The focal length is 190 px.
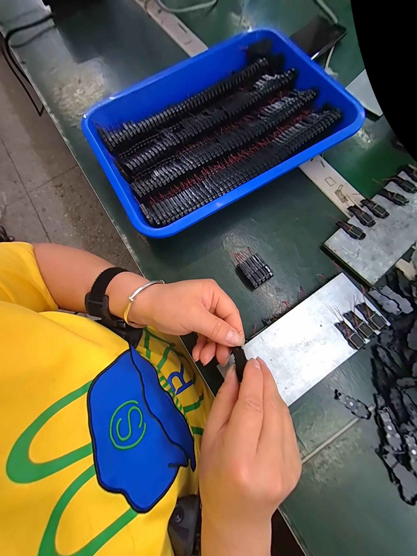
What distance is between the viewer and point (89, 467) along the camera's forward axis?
0.155m

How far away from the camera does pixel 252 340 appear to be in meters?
0.232

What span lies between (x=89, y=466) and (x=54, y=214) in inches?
63.57

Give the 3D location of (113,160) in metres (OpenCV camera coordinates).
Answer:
(-0.148, -0.183, 0.299)

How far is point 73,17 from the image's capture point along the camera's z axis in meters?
0.449

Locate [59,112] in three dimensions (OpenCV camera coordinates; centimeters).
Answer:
(-28.4, -31.5, 36.4)

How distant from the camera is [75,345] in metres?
0.178

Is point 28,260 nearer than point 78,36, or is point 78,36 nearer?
point 28,260

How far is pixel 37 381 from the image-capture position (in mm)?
150

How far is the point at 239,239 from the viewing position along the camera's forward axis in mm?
276

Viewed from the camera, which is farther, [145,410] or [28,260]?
[28,260]

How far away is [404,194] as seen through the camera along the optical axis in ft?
0.914

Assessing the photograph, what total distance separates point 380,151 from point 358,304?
0.850ft

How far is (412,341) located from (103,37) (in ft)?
2.850

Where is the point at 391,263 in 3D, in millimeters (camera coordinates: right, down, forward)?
(241, -19, 252)

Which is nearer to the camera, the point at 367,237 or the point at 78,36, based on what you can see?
the point at 367,237

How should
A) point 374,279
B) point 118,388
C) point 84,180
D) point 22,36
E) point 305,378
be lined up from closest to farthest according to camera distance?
point 118,388
point 305,378
point 374,279
point 22,36
point 84,180

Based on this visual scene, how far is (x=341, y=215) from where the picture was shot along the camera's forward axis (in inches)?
10.99

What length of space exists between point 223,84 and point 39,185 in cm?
168.7

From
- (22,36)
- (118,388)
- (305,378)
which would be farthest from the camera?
(22,36)

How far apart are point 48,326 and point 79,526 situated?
149 mm

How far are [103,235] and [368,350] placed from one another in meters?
1.342

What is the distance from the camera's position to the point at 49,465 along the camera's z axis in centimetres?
14.2
